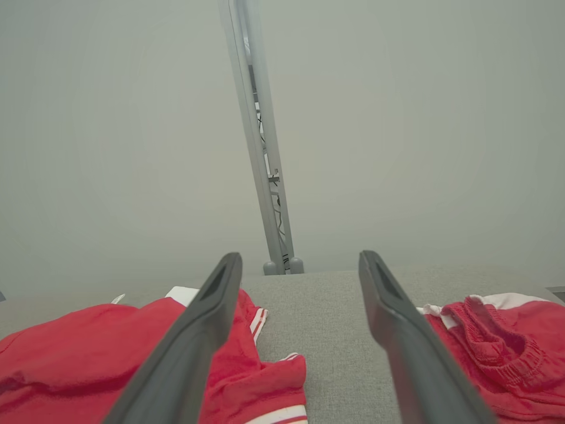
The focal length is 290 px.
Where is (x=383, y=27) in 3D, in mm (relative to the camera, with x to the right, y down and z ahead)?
(217, -396, 639)

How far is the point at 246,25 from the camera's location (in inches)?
26.56

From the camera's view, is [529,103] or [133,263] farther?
[133,263]

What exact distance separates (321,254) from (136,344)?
58.8cm

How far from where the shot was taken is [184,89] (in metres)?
0.724

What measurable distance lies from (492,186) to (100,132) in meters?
1.004

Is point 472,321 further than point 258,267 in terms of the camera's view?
No

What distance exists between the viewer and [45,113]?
0.777 m

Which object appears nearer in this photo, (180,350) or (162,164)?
(180,350)

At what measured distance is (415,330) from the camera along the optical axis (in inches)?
2.69

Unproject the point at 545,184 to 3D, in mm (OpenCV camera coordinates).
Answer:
(658, -71, 687)

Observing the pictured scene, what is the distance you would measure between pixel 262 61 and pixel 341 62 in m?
0.179

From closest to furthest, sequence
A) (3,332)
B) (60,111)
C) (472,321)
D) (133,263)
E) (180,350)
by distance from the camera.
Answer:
(180,350) < (472,321) < (3,332) < (60,111) < (133,263)

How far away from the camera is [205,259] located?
0.868m

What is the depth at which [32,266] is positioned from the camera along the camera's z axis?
0.942 metres

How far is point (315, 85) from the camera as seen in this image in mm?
694

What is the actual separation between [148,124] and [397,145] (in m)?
0.620

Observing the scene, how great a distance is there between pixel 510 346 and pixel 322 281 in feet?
0.911

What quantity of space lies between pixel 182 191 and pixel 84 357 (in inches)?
21.42

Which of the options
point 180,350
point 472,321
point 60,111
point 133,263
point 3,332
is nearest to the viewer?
point 180,350

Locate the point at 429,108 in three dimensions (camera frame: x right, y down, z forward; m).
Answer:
(0.340, -0.240, 0.675)

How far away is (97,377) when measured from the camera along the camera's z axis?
291mm

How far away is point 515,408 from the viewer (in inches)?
8.19
